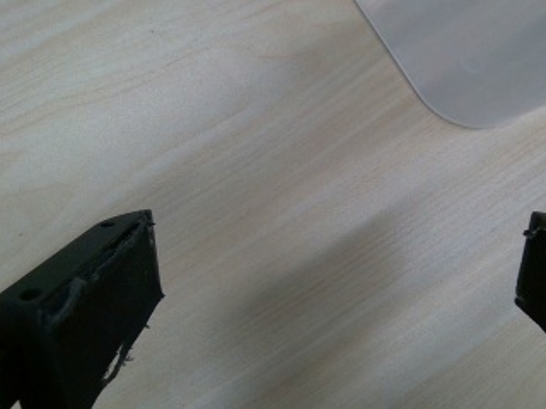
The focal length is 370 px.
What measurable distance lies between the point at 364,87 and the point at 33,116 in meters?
0.127

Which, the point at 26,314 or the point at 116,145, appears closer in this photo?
the point at 26,314

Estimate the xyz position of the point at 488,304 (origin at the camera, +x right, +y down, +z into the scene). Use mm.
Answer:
(85, 39, 139)

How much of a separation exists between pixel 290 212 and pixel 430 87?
0.249ft

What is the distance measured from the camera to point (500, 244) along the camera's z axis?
141mm

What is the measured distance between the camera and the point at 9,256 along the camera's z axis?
0.142m

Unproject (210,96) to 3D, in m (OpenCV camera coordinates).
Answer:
(-0.024, -0.042, 0.146)

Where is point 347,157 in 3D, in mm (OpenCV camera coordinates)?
(29, -18, 144)

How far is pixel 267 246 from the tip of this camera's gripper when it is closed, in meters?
0.037

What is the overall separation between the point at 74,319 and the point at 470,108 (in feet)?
0.494

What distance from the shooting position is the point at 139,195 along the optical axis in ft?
0.470

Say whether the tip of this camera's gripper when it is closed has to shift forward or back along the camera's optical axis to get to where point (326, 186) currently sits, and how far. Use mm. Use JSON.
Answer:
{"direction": "forward", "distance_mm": 31}

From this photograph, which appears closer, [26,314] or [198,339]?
[26,314]

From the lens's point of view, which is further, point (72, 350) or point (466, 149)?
point (466, 149)

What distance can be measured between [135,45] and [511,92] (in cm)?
15.2

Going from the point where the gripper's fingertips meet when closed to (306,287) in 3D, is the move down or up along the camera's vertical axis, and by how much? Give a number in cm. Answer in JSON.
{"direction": "down", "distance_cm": 2.4}

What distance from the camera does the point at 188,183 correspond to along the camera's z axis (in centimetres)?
14.3

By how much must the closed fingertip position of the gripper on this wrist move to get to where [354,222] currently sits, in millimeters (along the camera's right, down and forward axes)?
(12, -1, 30)

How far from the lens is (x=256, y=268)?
141 mm

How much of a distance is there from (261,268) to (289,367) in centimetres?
3.8

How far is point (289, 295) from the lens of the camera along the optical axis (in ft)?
0.459

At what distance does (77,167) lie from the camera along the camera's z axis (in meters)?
0.144

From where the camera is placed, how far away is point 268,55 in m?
0.147

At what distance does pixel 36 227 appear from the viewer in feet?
0.468
